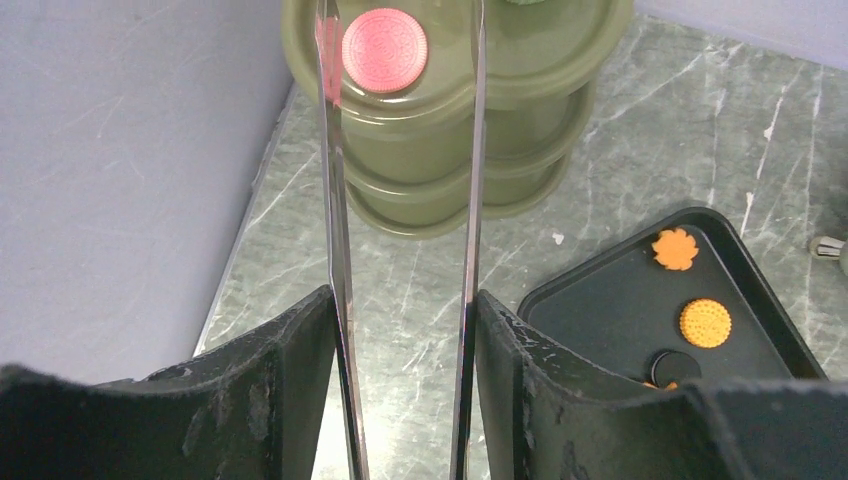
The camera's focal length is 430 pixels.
Query: Suppose you trimmed away the right half of the picture. Would most of the orange cookie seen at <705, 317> remain? Answer in JSON.
Result: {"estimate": "no"}
Query: Seen from the camera, would moving leftward make the gripper's sideways miss of the orange cookie worse? Answer in JSON.
Result: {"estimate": "yes"}
Query: If someone accidentally deleted half the image and the part of the black tray seen at <608, 307> vanished, which half went, right or left? Answer in JSON.
Result: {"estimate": "right"}
Query: After the wrist spins the camera 360 degrees about its viewing axis, where does the black tray seen at <608, 307> appear, left or right? Answer in JSON.
Result: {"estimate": "right"}
